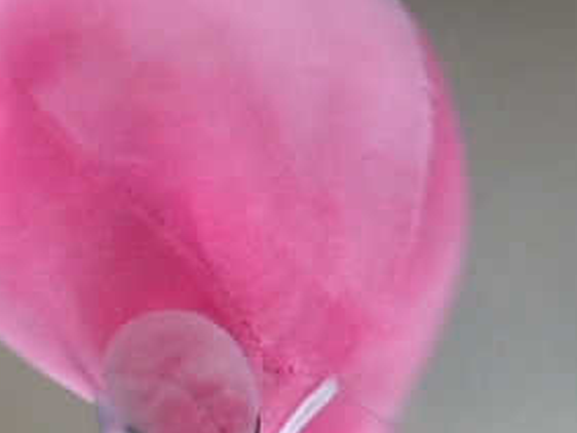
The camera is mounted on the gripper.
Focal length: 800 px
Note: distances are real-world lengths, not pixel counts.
Tell me the distance between the spot at <111, 327> and the spot at <109, 152>.
Answer: Approx. 1.4in.
Camera-to-spot at <497, 130> range?
Answer: Approx. 26.7in.
I'd like the distance from the camera to the spot at <218, 392>.
Answer: Approx. 5.4in.
I'm checking: the spot at <109, 152> further than 10in from the camera?
Answer: No.
please estimate depth for the spot at <364, 200>
Answer: Approx. 6.9in.
